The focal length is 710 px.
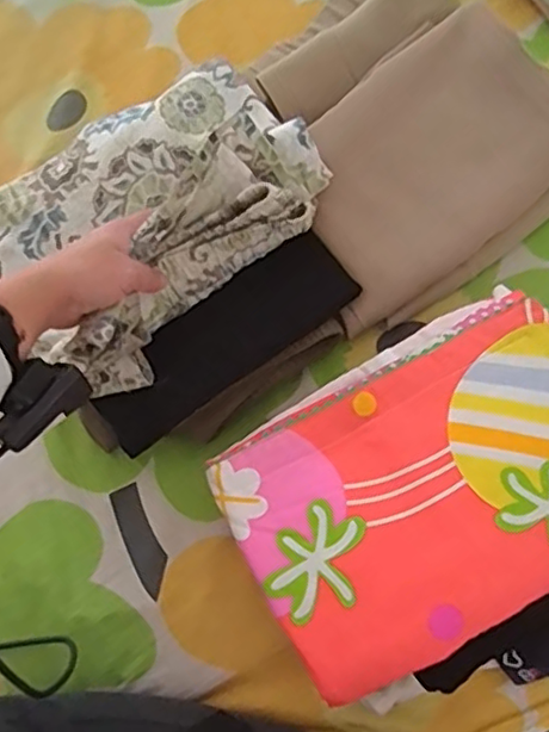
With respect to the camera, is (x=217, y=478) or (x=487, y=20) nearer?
(x=217, y=478)

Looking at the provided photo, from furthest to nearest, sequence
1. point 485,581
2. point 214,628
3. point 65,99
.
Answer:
point 65,99, point 214,628, point 485,581

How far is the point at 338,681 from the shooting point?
50.0cm

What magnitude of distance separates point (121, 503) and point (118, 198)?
0.900ft

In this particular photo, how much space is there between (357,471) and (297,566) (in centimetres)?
8.6

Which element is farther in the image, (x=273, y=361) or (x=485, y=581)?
(x=273, y=361)

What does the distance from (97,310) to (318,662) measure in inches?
12.09

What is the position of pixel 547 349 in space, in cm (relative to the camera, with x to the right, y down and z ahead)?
(21.6, -1.2, 55.9)

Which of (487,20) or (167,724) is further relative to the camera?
(487,20)

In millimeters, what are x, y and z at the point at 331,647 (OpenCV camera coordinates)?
(41, 204, 502)

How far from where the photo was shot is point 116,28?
0.796m

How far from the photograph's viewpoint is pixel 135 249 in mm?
565

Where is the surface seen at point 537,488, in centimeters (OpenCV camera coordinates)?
(19.5, 9.1, 51.7)

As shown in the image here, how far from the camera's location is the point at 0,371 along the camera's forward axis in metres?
0.468

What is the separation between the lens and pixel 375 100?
668mm

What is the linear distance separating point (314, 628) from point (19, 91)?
2.080 feet

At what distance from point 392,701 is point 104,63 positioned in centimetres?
68.9

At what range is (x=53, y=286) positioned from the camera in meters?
0.510

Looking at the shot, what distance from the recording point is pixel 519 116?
2.136ft

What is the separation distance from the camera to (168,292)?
611mm

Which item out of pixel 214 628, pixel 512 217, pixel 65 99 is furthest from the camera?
pixel 65 99

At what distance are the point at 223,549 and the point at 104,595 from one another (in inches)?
4.30

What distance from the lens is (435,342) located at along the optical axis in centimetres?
58.3
